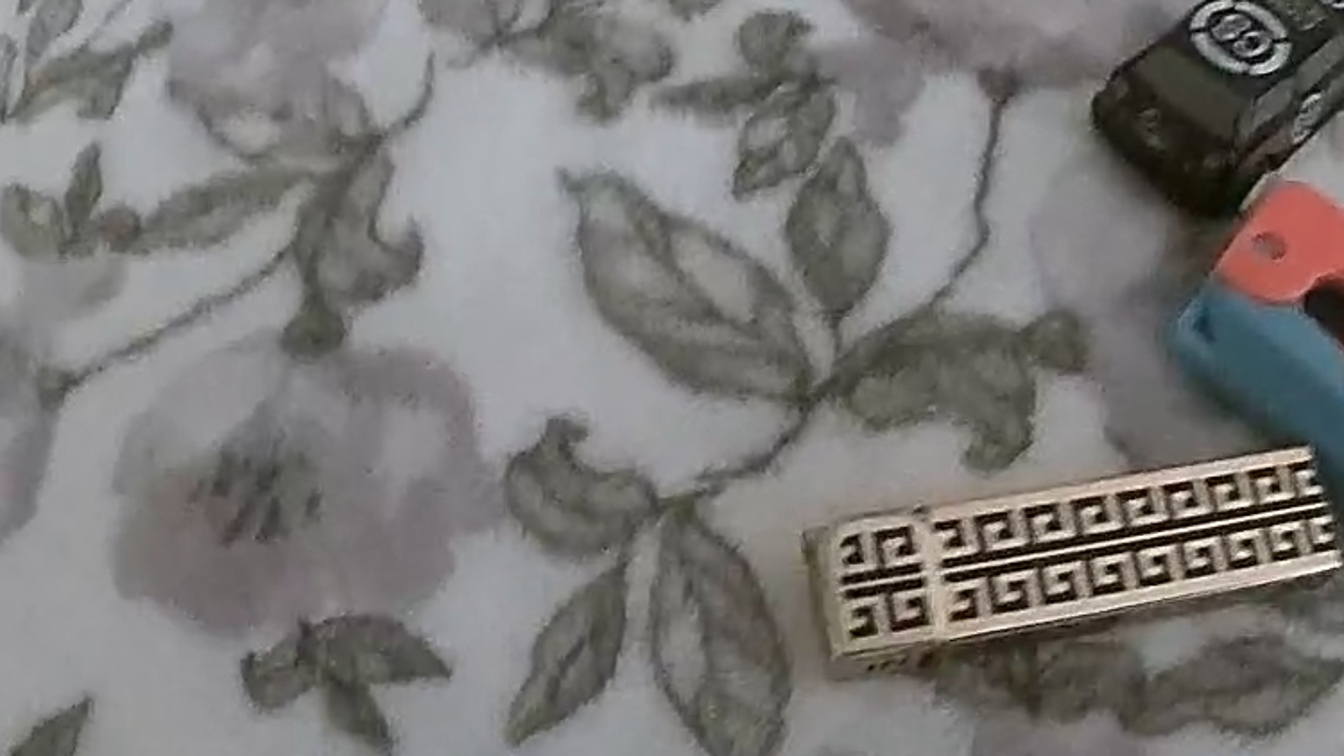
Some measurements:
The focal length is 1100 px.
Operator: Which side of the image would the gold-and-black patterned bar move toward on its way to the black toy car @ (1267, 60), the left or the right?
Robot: right
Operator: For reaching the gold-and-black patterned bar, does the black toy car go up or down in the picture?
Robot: down
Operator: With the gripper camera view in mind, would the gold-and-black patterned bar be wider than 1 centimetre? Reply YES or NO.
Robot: YES
